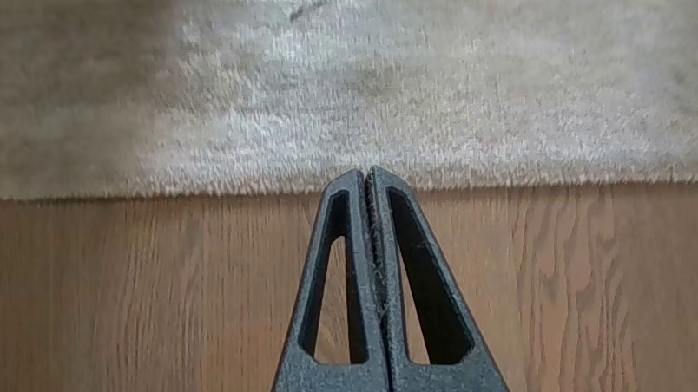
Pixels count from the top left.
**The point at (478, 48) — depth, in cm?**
About 73 cm.

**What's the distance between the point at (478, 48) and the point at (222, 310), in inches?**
About 18 in.

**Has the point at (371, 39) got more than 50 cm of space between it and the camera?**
Yes.

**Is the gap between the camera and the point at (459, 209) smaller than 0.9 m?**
Yes.

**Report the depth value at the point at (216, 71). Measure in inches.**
About 28 in.

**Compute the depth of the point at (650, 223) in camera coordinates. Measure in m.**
About 0.68 m.

